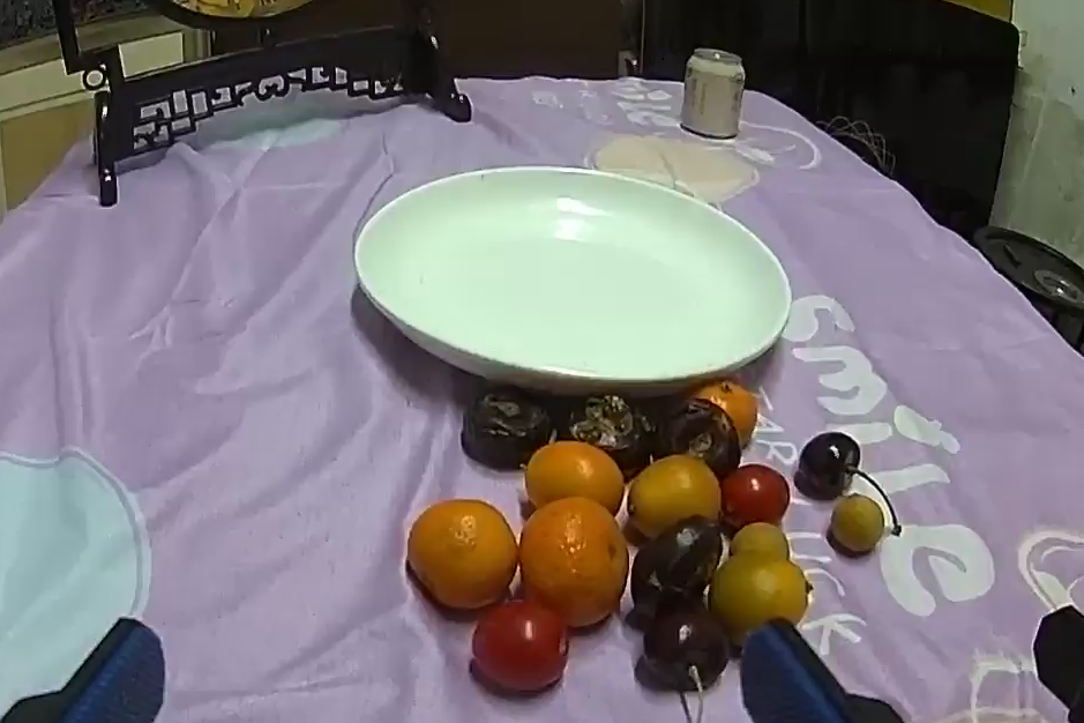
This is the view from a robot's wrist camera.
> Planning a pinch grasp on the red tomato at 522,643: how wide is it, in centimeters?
3.1 cm
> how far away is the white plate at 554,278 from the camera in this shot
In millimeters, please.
Somewhere near 432 mm.
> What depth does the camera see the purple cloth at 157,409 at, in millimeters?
Around 343 mm.
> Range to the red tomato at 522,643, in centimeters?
Looks like 22.2 cm.
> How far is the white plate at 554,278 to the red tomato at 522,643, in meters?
About 0.267 m.
